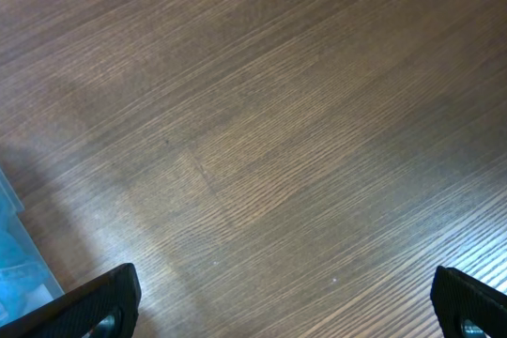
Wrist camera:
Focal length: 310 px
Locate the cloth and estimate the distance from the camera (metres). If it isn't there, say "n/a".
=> n/a
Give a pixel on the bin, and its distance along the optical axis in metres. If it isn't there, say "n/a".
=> column 9, row 253, 0.267 m
